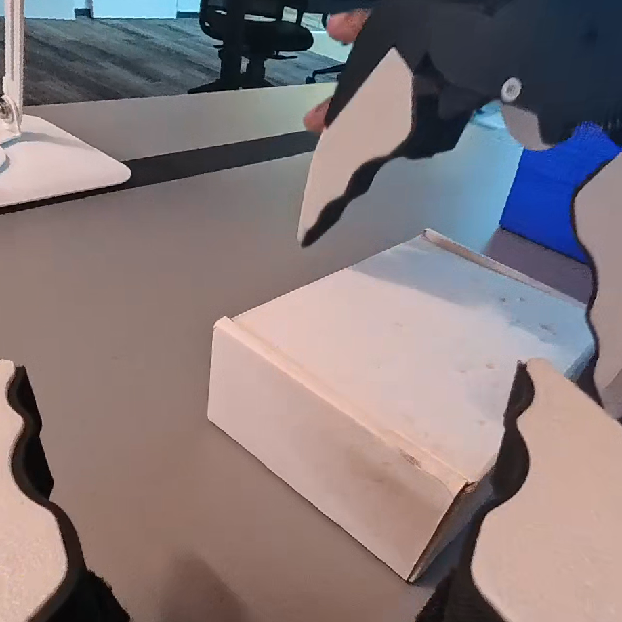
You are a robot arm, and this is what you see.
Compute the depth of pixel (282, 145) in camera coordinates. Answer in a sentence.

From the viewpoint of this photo, pixel (282, 145) is 57.5cm away.

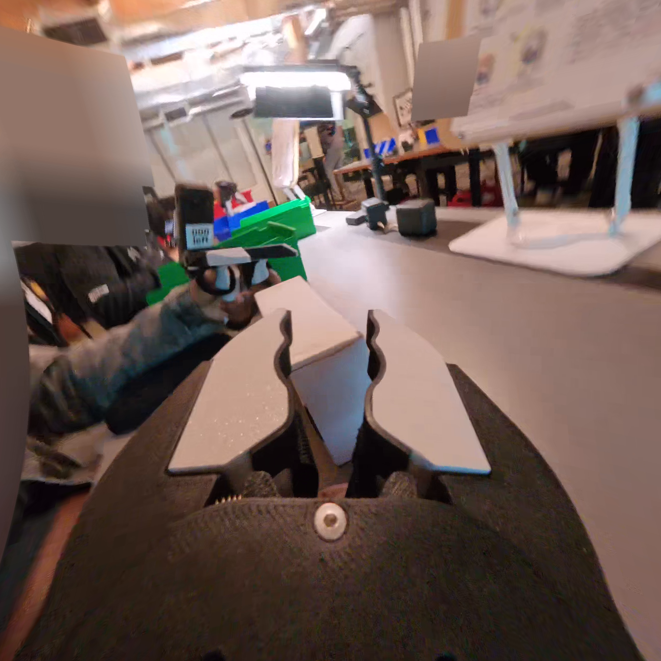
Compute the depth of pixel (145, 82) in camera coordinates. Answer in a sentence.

From the viewpoint of this photo, pixel (145, 82) is 473.3cm away.

